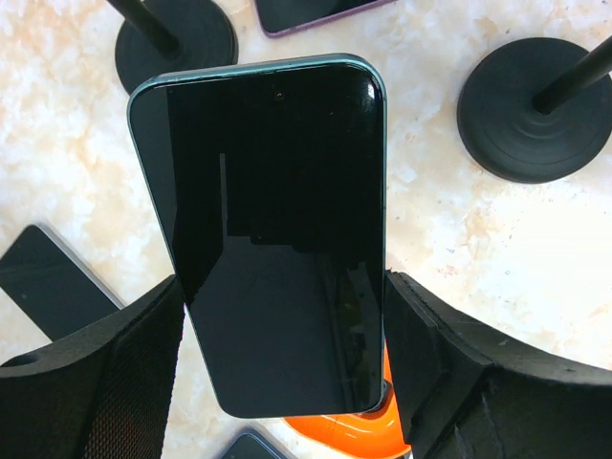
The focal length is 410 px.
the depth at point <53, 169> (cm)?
38 cm

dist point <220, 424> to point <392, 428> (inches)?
6 in

